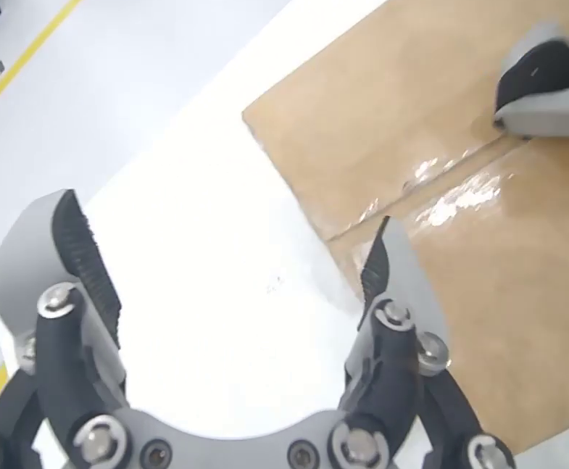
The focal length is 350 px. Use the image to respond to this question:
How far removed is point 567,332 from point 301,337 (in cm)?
23.2

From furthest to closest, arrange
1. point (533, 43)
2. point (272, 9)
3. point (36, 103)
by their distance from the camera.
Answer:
point (36, 103), point (272, 9), point (533, 43)

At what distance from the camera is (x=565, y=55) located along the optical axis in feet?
0.539

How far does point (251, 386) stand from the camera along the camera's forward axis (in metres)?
0.369

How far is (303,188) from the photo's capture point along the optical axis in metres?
0.223

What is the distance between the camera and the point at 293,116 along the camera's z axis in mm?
235

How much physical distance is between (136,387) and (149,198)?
23.9 centimetres

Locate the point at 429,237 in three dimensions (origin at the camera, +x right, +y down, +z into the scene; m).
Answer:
(0.076, 0.001, 0.194)

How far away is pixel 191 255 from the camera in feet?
1.370

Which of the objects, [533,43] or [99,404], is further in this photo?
[533,43]

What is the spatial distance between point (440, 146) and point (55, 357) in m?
0.204

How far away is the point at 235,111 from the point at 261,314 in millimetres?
257

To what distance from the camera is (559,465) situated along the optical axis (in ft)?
0.959

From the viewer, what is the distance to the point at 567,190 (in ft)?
0.589

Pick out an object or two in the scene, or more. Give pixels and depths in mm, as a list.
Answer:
- cardboard box (542, 276): 177 mm

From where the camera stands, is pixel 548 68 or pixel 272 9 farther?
pixel 272 9

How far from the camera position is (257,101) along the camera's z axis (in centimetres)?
24.6

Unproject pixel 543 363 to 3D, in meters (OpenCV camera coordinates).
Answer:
(0.118, 0.059, 0.173)
